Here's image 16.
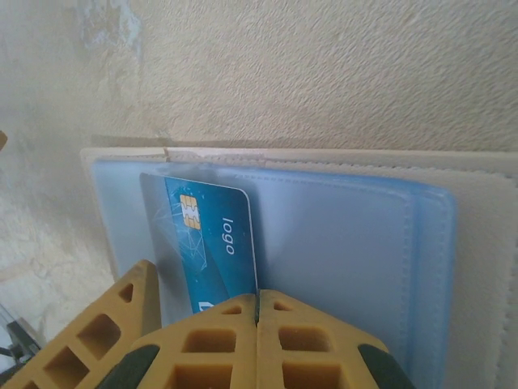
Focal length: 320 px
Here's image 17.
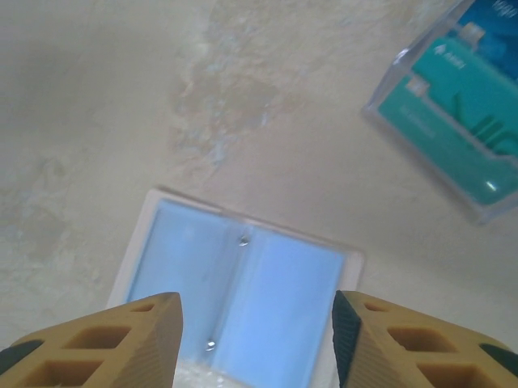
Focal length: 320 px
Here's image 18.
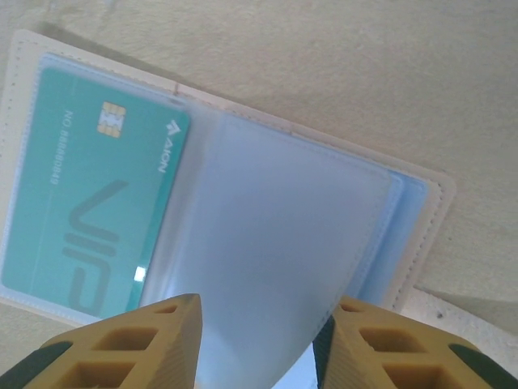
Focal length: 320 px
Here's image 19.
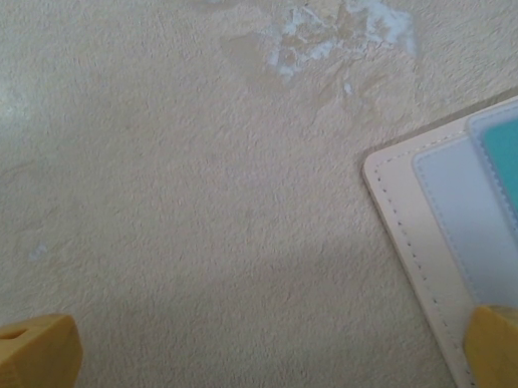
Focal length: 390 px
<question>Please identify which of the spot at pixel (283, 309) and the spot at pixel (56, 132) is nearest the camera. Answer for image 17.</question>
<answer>Looks like the spot at pixel (283, 309).</answer>
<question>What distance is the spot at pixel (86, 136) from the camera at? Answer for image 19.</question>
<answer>The camera is 0.111m from the spot at pixel (86, 136).</answer>
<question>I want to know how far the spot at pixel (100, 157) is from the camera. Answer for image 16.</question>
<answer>Roughly 0.147m.</answer>
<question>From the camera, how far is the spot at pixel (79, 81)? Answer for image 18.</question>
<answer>It's 0.116m away.</answer>
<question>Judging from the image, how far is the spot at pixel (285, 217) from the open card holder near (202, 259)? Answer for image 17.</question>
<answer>I'd say 0.065m.</answer>
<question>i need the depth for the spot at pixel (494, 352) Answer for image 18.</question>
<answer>Around 0.117m.</answer>
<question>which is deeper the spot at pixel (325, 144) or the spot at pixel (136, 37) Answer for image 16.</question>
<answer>My answer is the spot at pixel (136, 37).</answer>
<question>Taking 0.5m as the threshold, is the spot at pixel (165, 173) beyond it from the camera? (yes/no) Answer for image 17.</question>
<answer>no</answer>
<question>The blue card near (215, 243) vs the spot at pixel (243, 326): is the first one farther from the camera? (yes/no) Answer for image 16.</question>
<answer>yes</answer>
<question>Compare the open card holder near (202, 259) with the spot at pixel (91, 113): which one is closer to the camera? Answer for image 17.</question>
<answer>The open card holder near (202, 259) is closest.</answer>
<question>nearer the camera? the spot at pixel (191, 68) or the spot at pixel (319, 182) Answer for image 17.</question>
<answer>The spot at pixel (319, 182) is the nearer one.</answer>
